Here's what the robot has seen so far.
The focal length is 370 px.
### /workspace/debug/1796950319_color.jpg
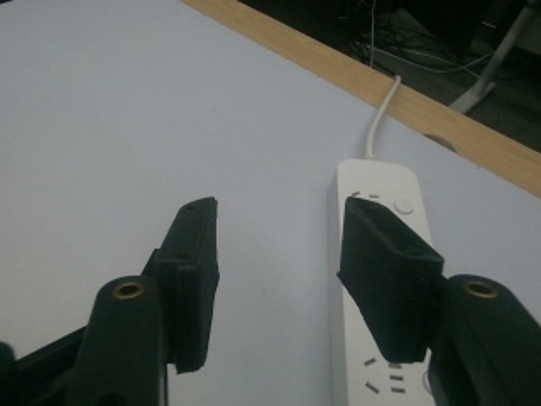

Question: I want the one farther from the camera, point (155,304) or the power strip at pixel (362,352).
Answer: power strip at pixel (362,352)

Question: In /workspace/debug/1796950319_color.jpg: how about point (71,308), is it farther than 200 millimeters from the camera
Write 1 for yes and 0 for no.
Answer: 1

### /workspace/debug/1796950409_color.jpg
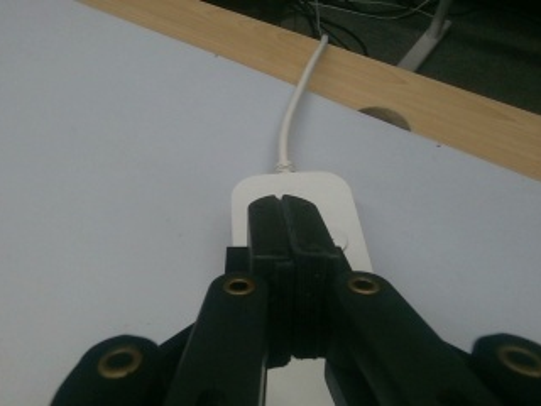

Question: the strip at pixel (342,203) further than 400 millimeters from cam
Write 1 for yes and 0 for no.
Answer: 0

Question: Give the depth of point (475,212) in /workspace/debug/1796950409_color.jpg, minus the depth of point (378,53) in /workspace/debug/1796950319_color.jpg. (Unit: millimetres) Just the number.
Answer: -1524

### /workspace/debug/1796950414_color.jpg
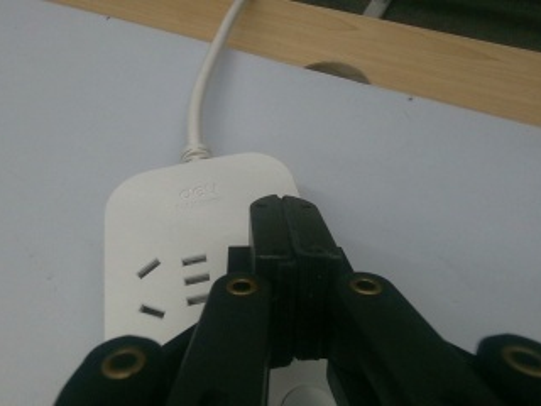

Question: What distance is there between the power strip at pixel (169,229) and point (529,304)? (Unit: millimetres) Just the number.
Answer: 133

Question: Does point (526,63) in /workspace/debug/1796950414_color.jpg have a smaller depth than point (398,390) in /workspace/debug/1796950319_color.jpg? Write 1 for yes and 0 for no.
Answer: 0

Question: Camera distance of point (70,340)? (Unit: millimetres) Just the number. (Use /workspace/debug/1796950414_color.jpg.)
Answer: 126

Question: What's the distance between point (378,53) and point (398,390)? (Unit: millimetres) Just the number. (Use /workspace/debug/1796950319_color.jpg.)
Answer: 1804

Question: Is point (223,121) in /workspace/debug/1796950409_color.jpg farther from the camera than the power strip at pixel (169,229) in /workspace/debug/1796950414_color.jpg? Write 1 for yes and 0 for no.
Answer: 1

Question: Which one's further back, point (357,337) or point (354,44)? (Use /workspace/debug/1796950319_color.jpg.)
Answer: point (354,44)

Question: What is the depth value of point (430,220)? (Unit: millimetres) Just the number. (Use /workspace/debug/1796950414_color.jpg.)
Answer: 159

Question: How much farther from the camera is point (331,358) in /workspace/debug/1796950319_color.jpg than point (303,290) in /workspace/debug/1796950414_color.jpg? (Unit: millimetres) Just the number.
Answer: 161

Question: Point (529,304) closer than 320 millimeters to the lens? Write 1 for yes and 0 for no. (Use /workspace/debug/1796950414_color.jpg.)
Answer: 1

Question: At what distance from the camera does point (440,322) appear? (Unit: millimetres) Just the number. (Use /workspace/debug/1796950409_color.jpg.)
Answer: 199

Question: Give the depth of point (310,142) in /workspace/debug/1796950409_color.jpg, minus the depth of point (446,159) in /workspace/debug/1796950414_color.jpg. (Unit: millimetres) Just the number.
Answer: 87

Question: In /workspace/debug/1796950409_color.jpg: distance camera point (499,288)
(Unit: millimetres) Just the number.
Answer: 212

